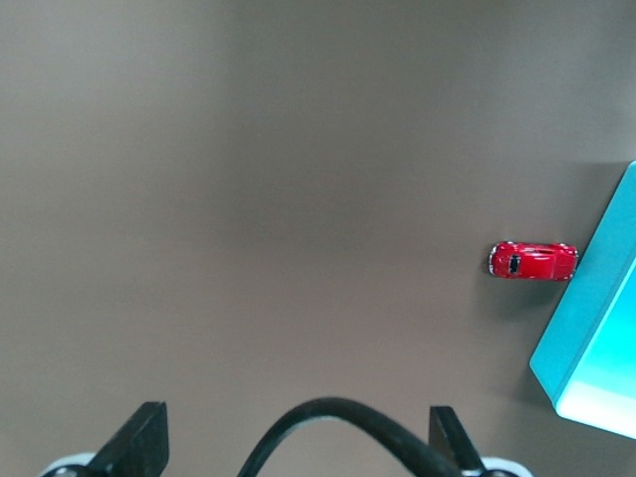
* **camera-to-point at 428,357 distance (millimetres):** 598
* **camera-to-point at 325,414 distance (millimetres):** 139
* **camera-to-point at 0,73 distance (millimetres):** 521
* **camera-to-point at 296,273 distance (millimetres):** 572
